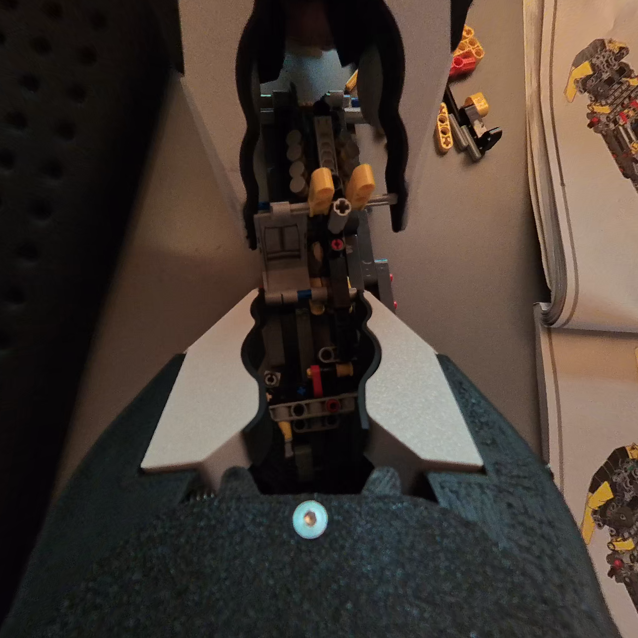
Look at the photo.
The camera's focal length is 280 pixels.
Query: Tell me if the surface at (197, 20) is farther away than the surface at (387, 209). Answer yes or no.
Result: no
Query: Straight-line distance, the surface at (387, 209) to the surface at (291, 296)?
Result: 88 millimetres
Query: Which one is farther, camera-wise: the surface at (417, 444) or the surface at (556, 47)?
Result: the surface at (556, 47)
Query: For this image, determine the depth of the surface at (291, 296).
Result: 138 millimetres
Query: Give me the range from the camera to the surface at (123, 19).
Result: 153 millimetres
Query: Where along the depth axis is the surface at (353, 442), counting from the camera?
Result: 131 millimetres
